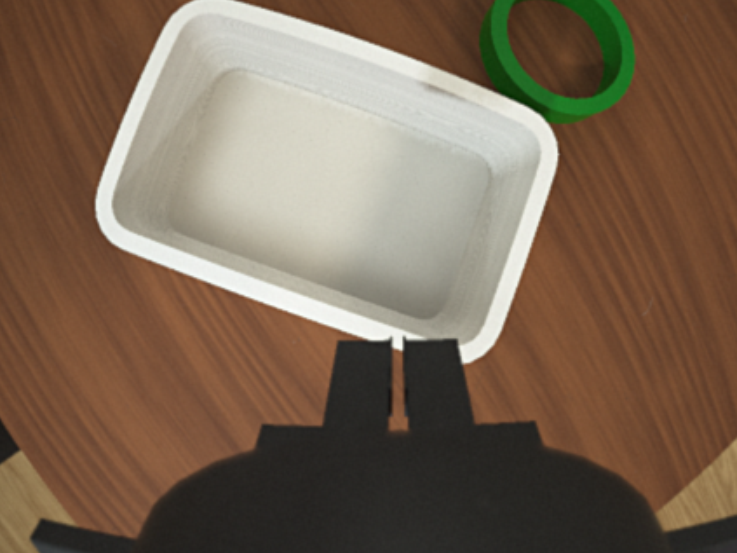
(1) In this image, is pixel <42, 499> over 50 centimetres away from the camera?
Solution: yep
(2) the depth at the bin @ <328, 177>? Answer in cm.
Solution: 27.0
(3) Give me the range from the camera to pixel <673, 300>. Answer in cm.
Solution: 29.1
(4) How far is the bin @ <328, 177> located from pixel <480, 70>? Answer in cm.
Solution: 11.0
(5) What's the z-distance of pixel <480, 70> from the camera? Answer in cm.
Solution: 27.4
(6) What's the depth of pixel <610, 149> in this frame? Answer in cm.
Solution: 28.2
